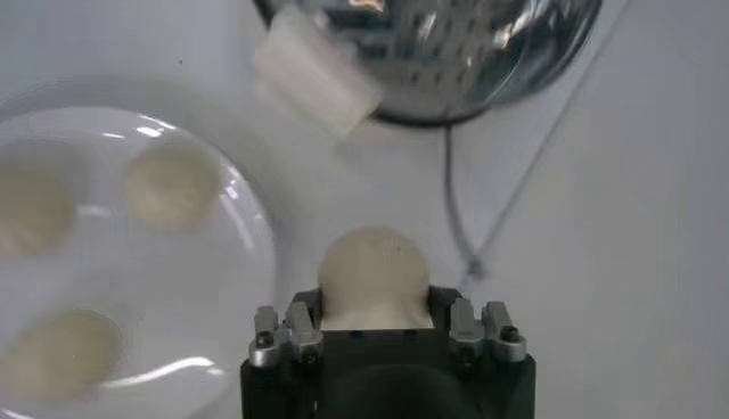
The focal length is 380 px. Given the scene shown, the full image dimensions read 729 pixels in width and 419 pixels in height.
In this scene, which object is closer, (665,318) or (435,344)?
(435,344)

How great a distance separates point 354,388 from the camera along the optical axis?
12.8cm

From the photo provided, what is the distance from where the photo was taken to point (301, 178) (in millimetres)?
436

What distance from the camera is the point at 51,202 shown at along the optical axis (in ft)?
1.12

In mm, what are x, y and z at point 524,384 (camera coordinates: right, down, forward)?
(57, 60, 134)

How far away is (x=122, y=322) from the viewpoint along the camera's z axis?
36.8 centimetres

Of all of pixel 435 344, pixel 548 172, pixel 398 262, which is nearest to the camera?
pixel 435 344

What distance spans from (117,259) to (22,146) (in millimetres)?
125

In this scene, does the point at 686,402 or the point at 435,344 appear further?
the point at 686,402

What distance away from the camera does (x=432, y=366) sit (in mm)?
140

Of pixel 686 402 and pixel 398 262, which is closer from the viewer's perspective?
pixel 398 262

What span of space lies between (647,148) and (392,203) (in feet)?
1.61

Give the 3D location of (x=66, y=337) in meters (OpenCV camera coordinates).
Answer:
(-0.282, 0.114, 0.349)

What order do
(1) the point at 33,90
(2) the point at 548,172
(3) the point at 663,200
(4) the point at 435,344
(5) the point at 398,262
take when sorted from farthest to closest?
(3) the point at 663,200, (2) the point at 548,172, (1) the point at 33,90, (5) the point at 398,262, (4) the point at 435,344

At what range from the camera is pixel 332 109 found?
0.25 meters

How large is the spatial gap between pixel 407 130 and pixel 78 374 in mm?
436

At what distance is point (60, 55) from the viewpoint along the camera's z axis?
0.35 metres

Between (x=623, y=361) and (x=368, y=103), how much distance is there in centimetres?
66.5

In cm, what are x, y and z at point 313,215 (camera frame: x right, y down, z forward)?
(-6.3, -0.1, 44.2)

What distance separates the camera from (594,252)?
23.62 inches

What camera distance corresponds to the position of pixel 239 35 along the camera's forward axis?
0.41 metres

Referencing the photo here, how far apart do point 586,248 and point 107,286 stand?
64.6 cm

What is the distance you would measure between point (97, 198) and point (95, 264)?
0.06 m
